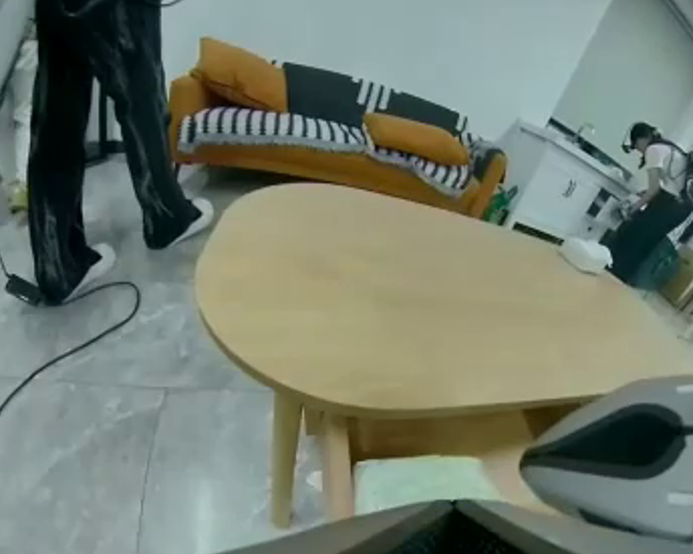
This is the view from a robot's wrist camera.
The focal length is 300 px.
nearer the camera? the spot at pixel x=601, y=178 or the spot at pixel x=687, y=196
Of the spot at pixel x=601, y=178 and the spot at pixel x=687, y=196, the shallower in depth is the spot at pixel x=687, y=196.
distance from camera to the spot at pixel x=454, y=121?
In camera coordinates, the spot at pixel x=454, y=121 has a depth of 189cm.
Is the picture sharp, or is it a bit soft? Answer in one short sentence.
The picture is a bit soft, with little fine detail.
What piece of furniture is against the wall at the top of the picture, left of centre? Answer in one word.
Sofa
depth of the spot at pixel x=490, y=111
Relative to the camera, the spot at pixel x=490, y=111 sits at a depth of 188cm.
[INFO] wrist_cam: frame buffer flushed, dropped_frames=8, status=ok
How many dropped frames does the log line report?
8 frames
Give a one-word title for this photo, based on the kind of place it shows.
Room
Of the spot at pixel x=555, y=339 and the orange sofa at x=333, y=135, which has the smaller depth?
Looking at the spot at pixel x=555, y=339 and the orange sofa at x=333, y=135, the camera sits closer to the spot at pixel x=555, y=339.
